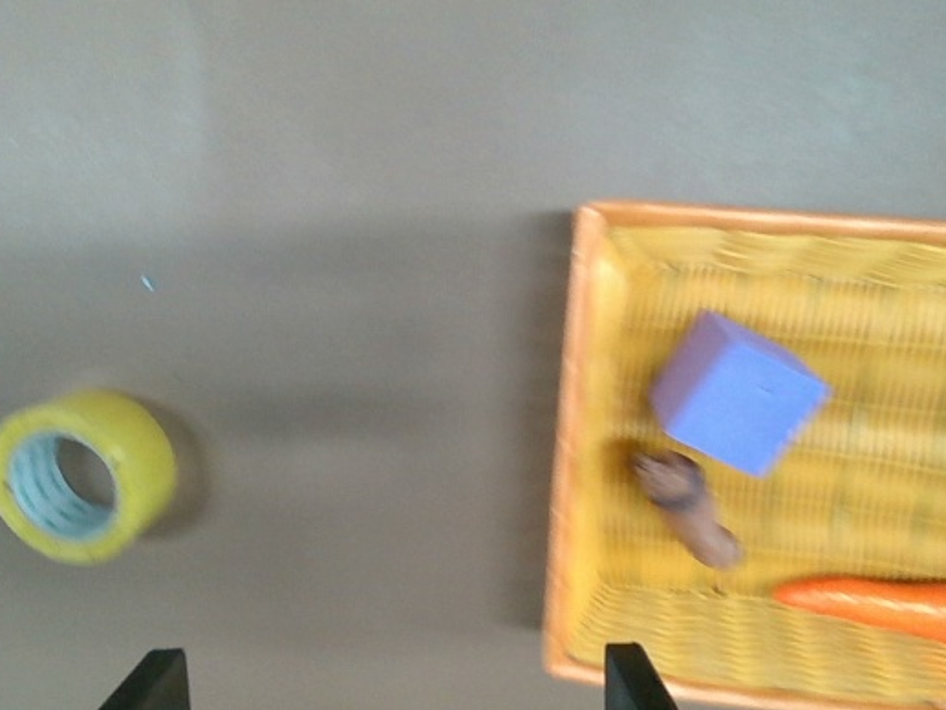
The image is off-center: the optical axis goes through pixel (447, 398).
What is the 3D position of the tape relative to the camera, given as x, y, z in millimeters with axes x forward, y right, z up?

(485, -257, -92)

